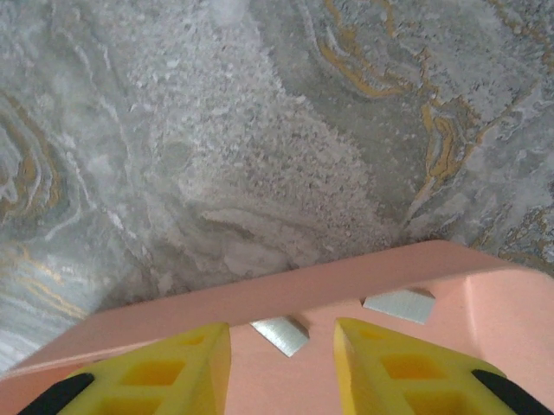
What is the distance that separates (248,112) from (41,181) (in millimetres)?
83

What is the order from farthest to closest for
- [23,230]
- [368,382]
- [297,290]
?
[23,230] > [297,290] > [368,382]

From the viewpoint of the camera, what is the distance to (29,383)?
10.9cm

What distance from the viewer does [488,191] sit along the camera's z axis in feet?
0.43

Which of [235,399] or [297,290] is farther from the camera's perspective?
[235,399]

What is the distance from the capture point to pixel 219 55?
0.389ft

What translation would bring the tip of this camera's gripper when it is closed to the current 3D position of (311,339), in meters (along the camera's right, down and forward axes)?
(0.013, 0.020, 0.049)

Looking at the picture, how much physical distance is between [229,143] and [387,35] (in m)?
0.07

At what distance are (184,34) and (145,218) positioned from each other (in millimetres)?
69

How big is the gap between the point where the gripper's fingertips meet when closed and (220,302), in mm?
31

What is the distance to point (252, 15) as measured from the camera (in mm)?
116

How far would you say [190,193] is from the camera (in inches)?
5.10

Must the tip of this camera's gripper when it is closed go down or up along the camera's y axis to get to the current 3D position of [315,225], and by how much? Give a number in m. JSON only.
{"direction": "up", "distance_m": 0.029}

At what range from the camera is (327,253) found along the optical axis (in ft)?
0.45

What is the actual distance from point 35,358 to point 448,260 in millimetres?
132

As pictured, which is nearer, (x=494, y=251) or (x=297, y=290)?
(x=297, y=290)

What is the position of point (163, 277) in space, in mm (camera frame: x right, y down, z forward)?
(-47, 28, 137)

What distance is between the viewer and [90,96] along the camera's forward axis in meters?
0.12

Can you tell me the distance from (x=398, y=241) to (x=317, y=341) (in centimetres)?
5.4

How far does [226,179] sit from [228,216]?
15mm

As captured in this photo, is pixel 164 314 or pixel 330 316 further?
pixel 330 316

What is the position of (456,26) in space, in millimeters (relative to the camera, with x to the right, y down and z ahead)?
(63, -64, 117)

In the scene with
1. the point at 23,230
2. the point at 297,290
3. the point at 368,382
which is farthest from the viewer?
the point at 23,230

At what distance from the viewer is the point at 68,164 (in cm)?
12.7

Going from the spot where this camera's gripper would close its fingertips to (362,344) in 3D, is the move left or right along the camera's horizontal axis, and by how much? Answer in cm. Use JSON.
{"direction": "right", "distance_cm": 1.7}

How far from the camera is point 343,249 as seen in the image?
5.33 inches

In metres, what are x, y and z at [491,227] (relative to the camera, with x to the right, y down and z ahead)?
(0.085, 0.008, 0.134)
